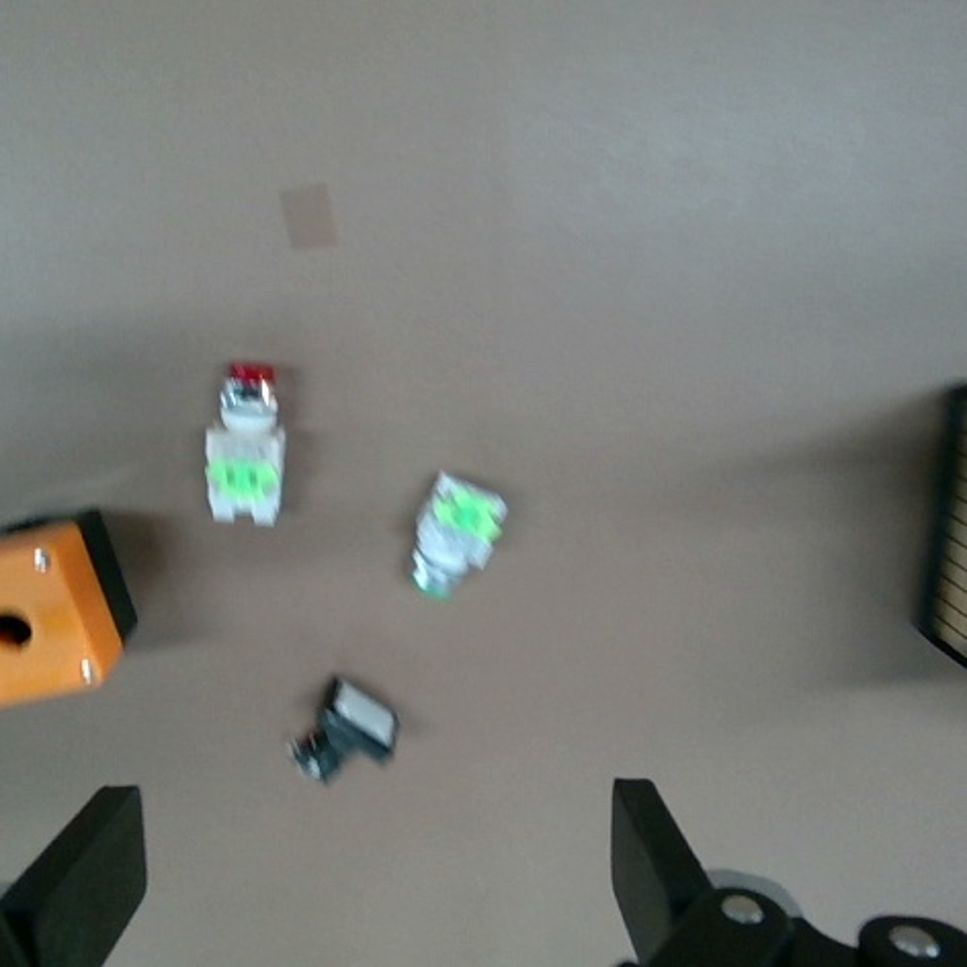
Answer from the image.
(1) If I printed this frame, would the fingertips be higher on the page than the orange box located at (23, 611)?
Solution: No.
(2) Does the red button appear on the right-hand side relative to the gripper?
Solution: No
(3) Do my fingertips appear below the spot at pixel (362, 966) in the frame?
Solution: No.
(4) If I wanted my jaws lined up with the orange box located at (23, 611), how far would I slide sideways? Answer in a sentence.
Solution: My estimate is 192 millimetres left.
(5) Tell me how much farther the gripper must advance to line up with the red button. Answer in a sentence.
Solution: I'd say 252 millimetres.
